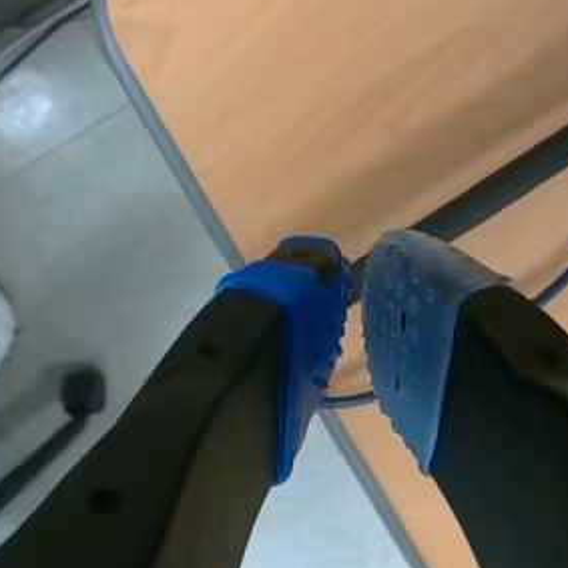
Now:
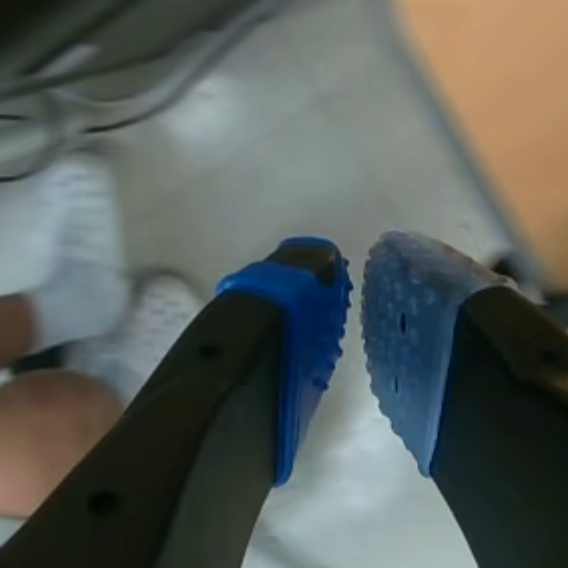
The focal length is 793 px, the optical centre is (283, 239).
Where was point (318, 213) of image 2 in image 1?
[131, 215]
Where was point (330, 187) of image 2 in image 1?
[142, 188]
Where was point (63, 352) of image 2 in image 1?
out of view
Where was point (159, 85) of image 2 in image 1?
out of view
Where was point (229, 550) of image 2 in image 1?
on the gripper
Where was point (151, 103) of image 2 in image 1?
out of view
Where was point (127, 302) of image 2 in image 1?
out of view
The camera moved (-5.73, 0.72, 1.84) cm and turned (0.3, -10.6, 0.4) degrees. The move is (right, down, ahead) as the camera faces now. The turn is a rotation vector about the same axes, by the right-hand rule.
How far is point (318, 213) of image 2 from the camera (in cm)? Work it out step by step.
In image 1: (131, 215)
Lens distortion: small
Corrected for the turn = (131, 215) rotated by (-0.3, 10.6, -0.4) degrees = (279, 220)
Shift in x = 279 - 318 = -39 px
Pixels from centre = 279 - 283 = -4 px
Depth = (focal length × move right - pixels from centre × move ahead) / shift = (793 × (-5.73) - (-4) × 1.84) / (-39) = (-4543.89 - (-7.36)) / (-39) = -4536.53 / (-39) = 116.3 cm
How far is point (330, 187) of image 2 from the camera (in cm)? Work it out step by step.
In image 1: (142, 188)
Lens distortion: small
Corrected for the turn = (142, 188) rotated by (-0.3, 10.6, -0.4) degrees = (290, 193)
Shift in x = 290 - 330 = -40 px
Pixels from centre = 290 - 283 = 7 px
Depth = (focal length × move right - pixels from centre × move ahead) / shift = (793 × (-5.73) - 7 × 1.84) / (-40) = (-4543.89 - 12.88) / (-40) = -4556.77 / (-40) = 113.9 cm
